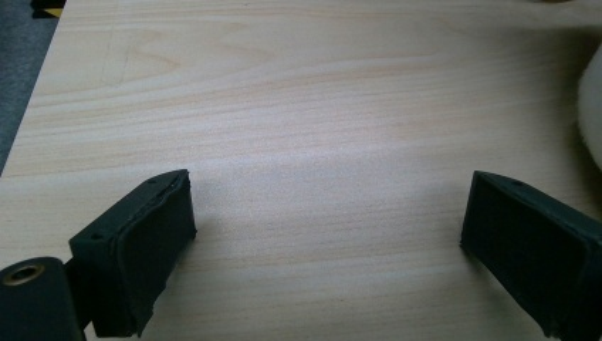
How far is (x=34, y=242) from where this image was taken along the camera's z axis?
10.2cm

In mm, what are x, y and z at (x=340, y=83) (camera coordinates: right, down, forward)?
(17, -37, 131)

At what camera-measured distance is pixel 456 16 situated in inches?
5.89

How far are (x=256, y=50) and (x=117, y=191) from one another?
0.083 metres

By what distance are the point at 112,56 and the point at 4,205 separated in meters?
0.074

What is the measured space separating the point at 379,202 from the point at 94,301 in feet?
0.275

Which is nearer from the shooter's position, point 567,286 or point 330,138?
point 567,286

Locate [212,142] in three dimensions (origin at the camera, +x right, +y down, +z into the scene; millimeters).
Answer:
(-34, -11, 118)

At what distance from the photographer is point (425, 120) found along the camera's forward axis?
12.2 centimetres

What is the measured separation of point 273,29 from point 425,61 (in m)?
0.072

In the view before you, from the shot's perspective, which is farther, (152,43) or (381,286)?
(152,43)

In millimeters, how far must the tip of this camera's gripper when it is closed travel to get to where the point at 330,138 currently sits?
21

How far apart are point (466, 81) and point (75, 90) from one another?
6.59 inches

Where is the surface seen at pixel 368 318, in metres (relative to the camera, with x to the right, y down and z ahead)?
(0.020, 0.044, 0.091)

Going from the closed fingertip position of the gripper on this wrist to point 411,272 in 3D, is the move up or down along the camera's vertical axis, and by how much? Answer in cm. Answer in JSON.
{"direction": "down", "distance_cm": 2.4}

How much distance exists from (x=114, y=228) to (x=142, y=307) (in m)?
0.019

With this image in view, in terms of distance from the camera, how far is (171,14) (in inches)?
6.00

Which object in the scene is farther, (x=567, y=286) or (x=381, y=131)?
(x=381, y=131)

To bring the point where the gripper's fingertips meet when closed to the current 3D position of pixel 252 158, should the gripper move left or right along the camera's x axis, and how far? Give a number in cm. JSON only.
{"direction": "left", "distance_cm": 2.8}

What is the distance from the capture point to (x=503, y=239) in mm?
76

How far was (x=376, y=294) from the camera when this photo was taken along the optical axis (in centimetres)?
9.4

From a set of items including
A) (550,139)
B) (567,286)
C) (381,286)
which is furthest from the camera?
(550,139)

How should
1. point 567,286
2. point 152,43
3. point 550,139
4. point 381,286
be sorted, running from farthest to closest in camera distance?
point 152,43 → point 550,139 → point 381,286 → point 567,286

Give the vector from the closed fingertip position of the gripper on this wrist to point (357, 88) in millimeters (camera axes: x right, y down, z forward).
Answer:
(14, -42, 16)

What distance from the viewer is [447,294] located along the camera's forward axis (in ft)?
0.306

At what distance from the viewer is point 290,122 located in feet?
0.401

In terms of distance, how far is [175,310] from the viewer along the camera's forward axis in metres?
0.092
